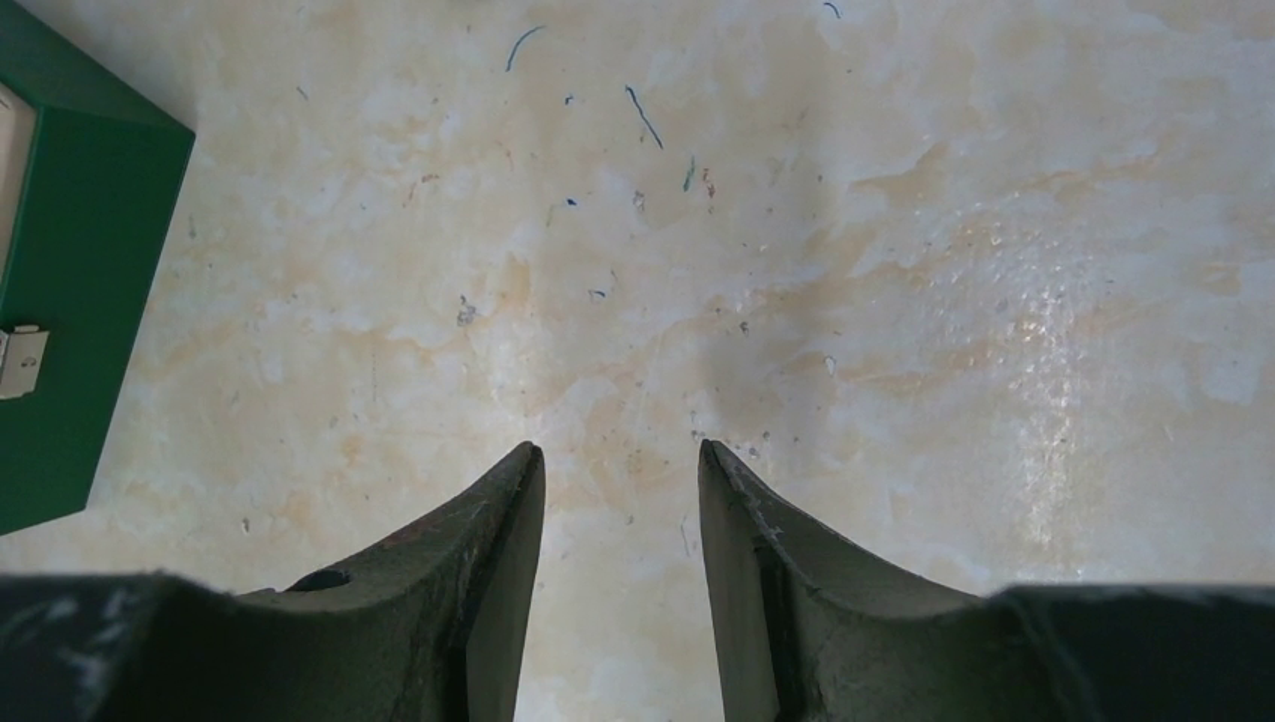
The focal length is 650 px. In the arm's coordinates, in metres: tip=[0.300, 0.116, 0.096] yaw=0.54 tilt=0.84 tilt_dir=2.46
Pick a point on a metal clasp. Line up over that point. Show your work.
Metal clasp: pixel (24, 342)
Where the gripper would land: (710, 404)
Offset right in the image ≈ -0.288 m
Offset up in the image ≈ 0.018 m
Image right, in the arm's axes = (cos(yaw), sin(yaw)) = (cos(0.54), sin(0.54)) = (0.858, 0.514)
Image up, in the arm's axes = (-sin(yaw), cos(yaw)) = (-0.514, 0.858)
Move = offset right × image right + offset up × image up = -0.288 × (0.858, 0.514) + 0.018 × (-0.514, 0.858) = (-0.256, -0.133) m
Goal = tip + move = (0.300, 0.116) + (-0.256, -0.133) = (0.044, -0.017) m
Length of the move = √((-0.256)² + (-0.133)²) = 0.288 m
Already lined up (within 0.02 m)? 0.288 ≥ 0.02, so no
